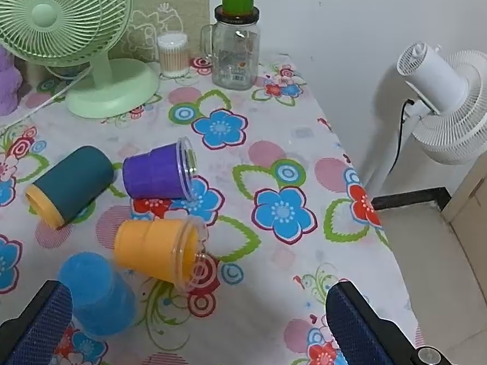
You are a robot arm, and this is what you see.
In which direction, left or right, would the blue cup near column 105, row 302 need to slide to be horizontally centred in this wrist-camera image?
Right
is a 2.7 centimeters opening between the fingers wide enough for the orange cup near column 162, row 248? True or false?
False
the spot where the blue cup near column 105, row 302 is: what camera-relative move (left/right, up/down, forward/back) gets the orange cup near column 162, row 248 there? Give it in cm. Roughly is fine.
Left: 5 centimeters / down: 4 centimeters / back: 4 centimeters
